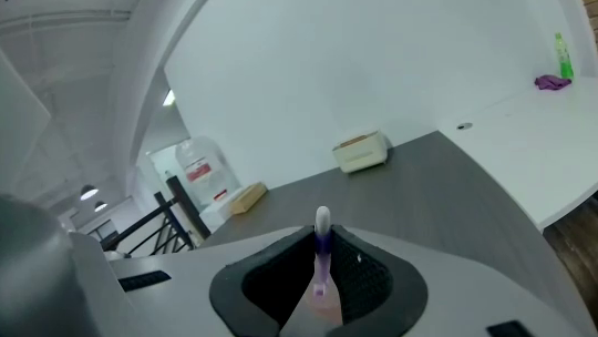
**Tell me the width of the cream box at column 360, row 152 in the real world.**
0.120 m.

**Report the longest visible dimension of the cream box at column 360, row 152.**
0.194 m.

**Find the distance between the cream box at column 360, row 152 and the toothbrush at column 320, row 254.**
0.495 m.

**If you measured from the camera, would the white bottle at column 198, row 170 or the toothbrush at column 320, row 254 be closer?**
The toothbrush.

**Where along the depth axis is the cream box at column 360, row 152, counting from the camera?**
0.571 m.

